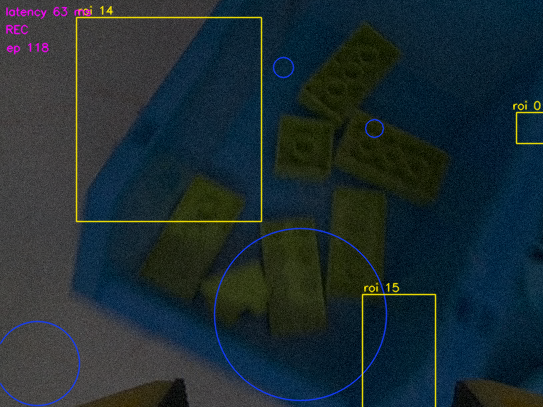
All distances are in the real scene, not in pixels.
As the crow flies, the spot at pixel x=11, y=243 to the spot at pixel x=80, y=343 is 66 mm.
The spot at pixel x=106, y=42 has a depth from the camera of 329 mm.
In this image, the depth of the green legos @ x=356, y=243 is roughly 301 mm.
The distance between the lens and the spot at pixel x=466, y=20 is 281 mm.
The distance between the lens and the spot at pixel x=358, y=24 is 328 mm.
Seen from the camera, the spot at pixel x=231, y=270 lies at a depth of 295 mm.
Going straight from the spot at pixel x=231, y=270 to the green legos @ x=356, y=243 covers 73 mm.
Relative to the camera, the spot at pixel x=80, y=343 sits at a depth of 284 mm.
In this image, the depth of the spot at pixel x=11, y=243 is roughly 293 mm.
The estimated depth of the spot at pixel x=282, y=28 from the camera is 310 mm.
